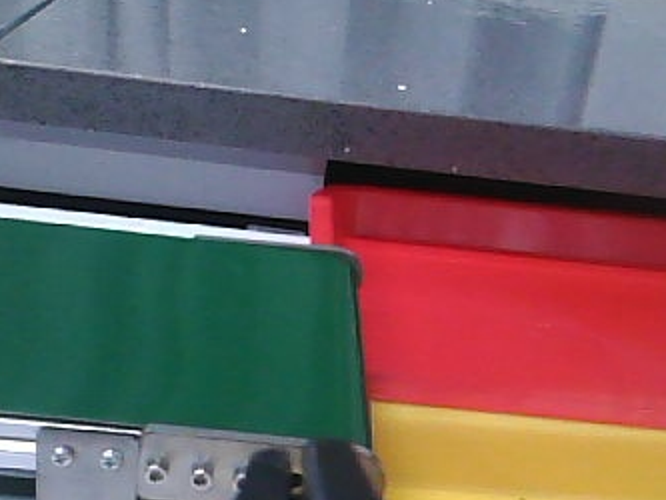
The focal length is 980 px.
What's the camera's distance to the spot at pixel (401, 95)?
Approximately 63.0cm
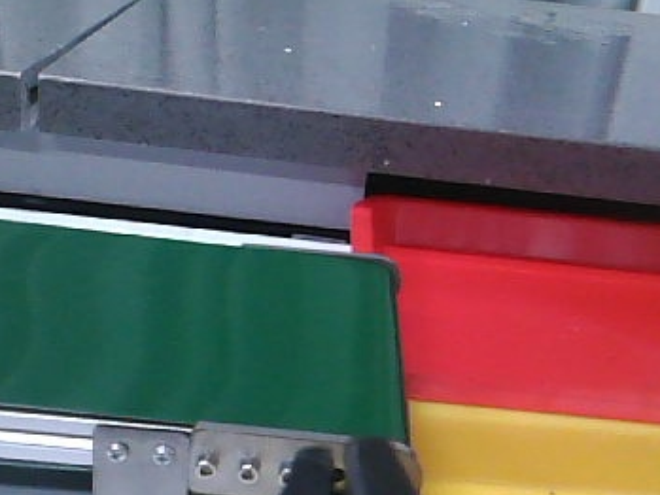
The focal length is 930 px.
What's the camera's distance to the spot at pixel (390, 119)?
Approximately 59.6cm
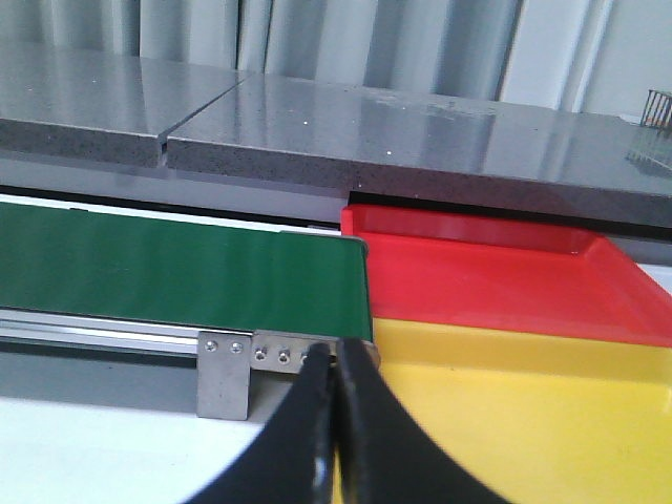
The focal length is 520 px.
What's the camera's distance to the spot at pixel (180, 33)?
Approximately 118.4cm
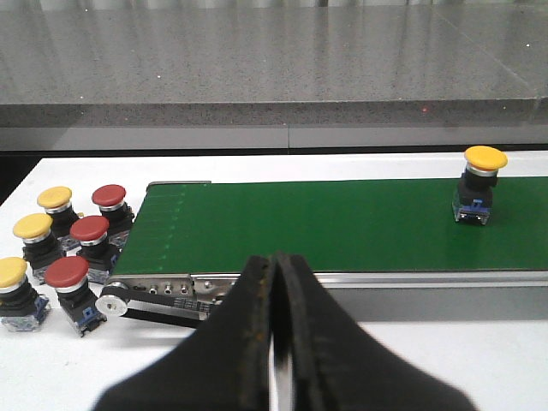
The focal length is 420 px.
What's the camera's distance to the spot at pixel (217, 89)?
Approximately 69.2cm
